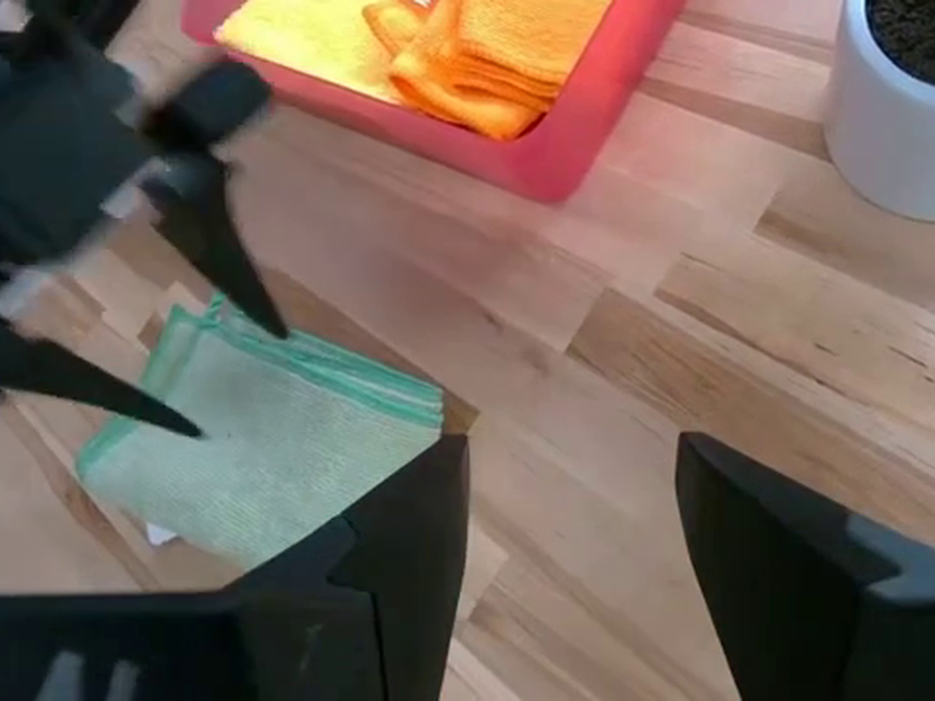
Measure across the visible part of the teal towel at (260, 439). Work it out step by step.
Physical size ~ 12.1 cm
Opposite edges: (213, 550), (306, 335)
Size in pixels = sqrt((306 - 213)**2 + (550 - 335)**2) = 234 px
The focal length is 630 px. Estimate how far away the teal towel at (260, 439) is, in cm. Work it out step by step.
Distance from the camera = focal length * physical size / size in pixels = 630 * 12.1 / 234 = 32.6 cm
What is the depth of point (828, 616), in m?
0.062
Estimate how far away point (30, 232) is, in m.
0.199
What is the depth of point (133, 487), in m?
0.352
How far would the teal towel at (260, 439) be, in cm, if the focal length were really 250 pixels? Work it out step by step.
Distance from the camera = focal length * physical size / size in pixels = 250 * 12.1 / 234 = 12.9 cm
